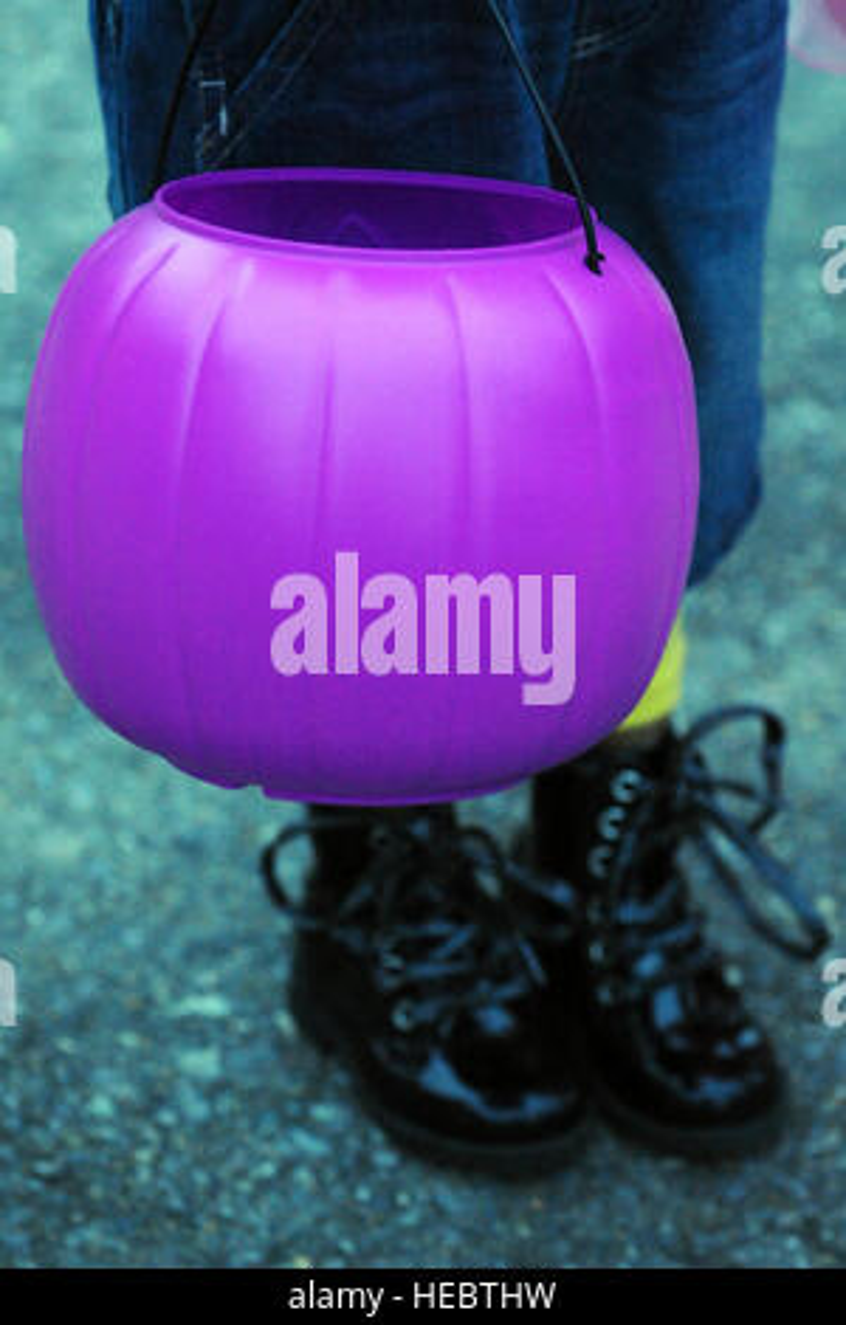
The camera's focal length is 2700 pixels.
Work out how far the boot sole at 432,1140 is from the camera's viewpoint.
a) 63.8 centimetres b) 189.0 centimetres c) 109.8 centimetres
c)

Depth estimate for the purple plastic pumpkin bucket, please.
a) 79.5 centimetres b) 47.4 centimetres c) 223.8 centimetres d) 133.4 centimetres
a)

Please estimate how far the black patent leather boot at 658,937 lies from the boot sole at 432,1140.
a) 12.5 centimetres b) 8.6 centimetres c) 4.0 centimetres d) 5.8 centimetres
a)

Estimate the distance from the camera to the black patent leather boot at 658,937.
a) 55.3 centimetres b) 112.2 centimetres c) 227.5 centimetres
b)

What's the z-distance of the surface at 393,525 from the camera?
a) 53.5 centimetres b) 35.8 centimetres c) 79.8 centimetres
c)

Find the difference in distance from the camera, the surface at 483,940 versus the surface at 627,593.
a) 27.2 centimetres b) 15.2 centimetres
a)

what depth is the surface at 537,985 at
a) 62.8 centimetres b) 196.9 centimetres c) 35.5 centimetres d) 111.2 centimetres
d)

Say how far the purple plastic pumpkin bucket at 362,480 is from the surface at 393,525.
1.6 centimetres

